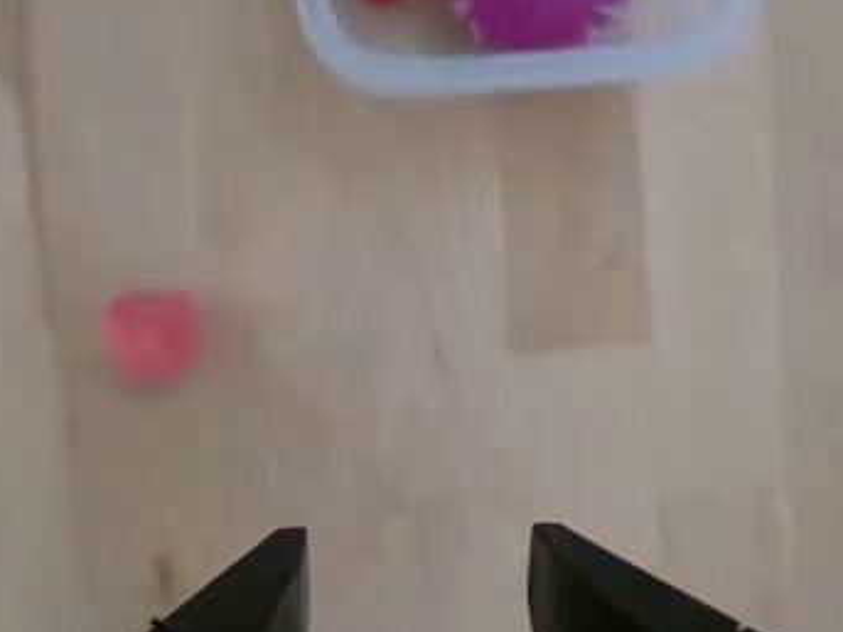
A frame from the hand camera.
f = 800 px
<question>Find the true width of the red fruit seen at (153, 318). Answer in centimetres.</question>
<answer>2.8 cm</answer>
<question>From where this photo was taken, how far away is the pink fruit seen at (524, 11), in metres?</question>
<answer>0.213 m</answer>
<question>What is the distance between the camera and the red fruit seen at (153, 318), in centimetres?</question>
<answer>23.9 cm</answer>
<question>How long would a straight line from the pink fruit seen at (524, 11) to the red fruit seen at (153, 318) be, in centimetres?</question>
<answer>13.5 cm</answer>
